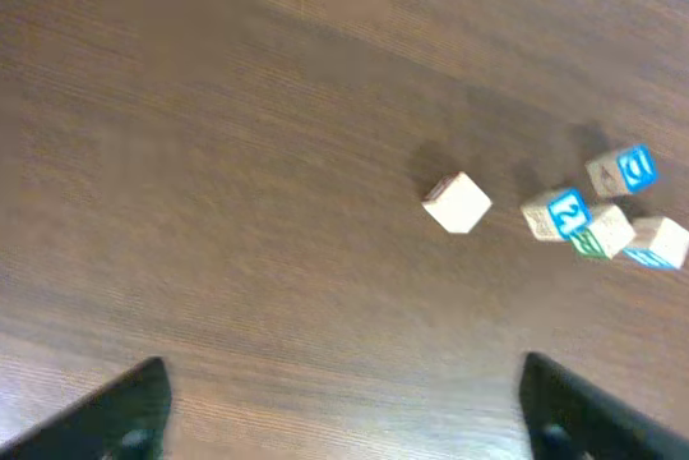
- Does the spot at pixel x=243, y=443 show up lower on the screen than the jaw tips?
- Yes.
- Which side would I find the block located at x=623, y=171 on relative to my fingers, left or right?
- Right, as far as I can tell.
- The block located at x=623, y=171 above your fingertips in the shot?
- Yes.
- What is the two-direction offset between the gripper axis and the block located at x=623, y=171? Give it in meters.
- The gripper should go 0.213 m right and 0.027 m down.
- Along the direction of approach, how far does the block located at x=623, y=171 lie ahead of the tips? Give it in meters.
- That'd be 0.236 m.
